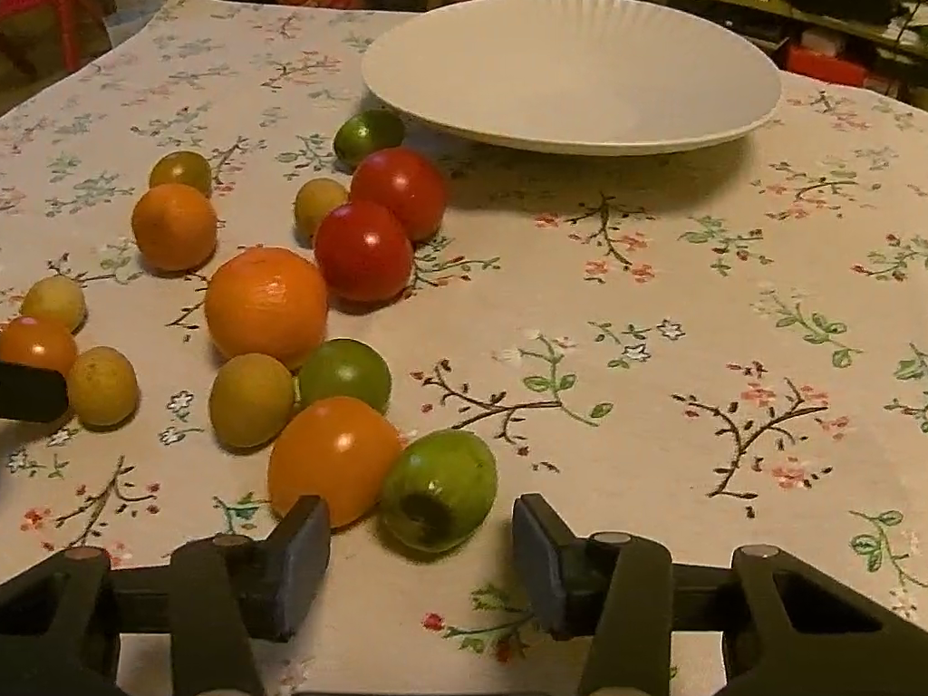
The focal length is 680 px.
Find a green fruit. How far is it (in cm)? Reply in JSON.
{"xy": [437, 496], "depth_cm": 15.6}
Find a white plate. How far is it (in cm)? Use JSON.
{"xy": [558, 74], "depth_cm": 35.7}
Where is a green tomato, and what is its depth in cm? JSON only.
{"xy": [367, 131], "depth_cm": 30.2}
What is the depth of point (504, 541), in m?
0.167
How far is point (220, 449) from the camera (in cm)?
20.4
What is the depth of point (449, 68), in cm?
34.5
